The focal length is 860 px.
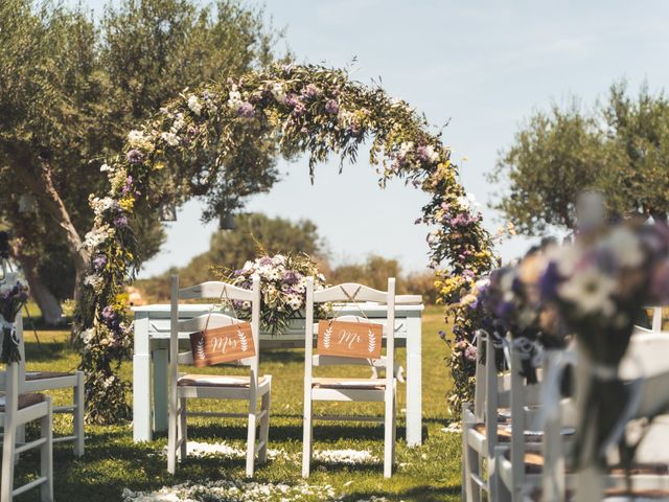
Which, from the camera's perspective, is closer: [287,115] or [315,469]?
[315,469]

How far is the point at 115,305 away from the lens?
771 cm

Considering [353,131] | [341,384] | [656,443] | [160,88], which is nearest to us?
[656,443]

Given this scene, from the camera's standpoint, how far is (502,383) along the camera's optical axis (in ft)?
12.2

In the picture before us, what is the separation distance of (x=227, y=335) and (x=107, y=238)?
2.56 m

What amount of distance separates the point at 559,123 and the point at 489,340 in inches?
841

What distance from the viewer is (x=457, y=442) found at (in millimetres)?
7000

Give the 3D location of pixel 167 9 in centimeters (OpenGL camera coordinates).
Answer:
(-275, 398, -1412)

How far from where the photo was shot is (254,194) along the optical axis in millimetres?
15867

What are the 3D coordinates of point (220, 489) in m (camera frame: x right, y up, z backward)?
(-0.71, -1.48, -5.29)

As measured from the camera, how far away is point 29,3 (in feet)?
45.0

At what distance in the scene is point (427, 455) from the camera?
652cm

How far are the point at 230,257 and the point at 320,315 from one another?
3309 centimetres

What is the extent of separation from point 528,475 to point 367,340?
2.65 metres

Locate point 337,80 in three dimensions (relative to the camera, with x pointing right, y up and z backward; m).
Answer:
(0.02, 1.53, -7.66)

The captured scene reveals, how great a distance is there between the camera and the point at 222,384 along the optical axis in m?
5.81

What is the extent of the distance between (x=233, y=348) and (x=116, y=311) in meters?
2.45

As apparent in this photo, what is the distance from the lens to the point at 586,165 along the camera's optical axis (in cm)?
2322

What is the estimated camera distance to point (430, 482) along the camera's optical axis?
18.4 ft

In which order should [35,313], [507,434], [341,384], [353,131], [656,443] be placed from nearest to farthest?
[656,443], [507,434], [341,384], [353,131], [35,313]

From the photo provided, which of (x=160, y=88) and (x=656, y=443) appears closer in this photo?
(x=656, y=443)

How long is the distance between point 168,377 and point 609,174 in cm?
1723
